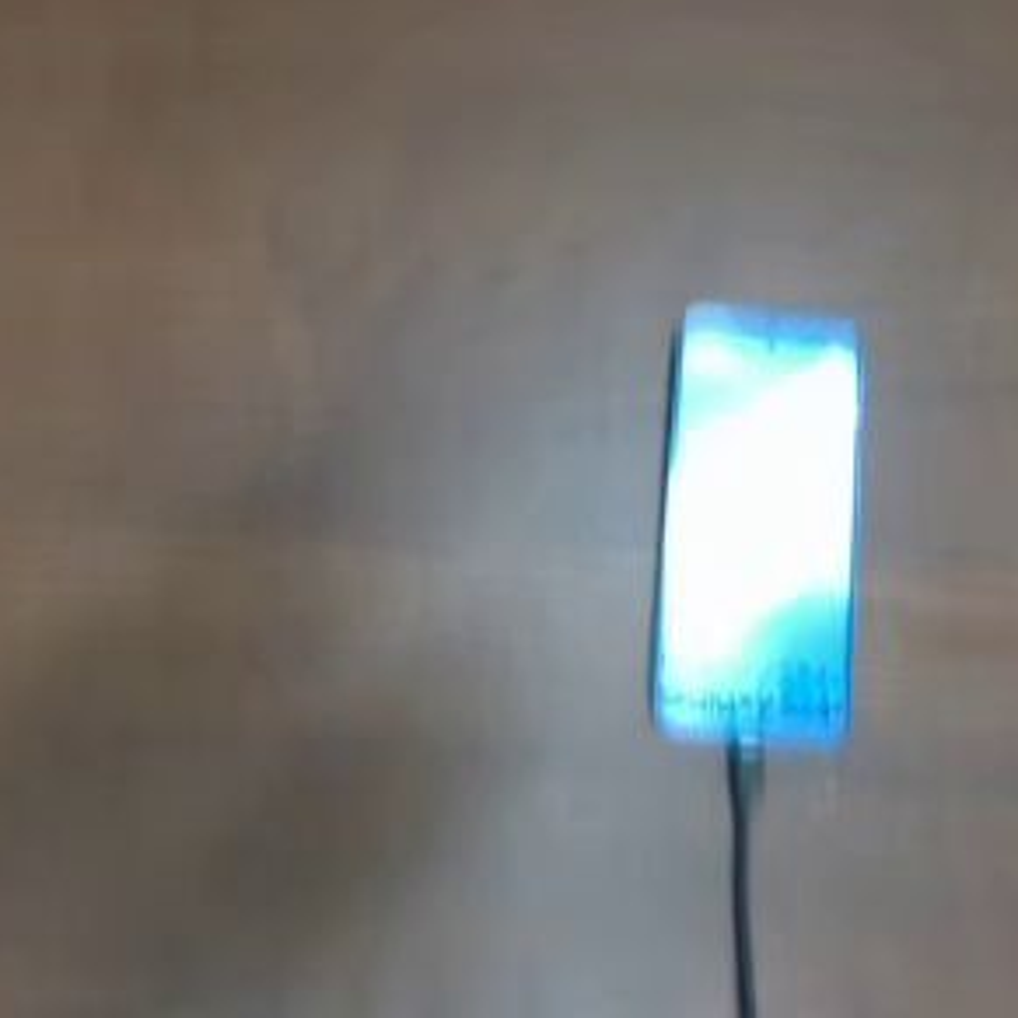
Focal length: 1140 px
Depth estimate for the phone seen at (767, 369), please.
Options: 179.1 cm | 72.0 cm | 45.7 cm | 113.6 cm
45.7 cm
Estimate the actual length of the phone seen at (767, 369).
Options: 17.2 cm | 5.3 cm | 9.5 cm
17.2 cm
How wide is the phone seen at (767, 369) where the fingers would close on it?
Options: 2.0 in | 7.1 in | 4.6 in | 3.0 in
3.0 in
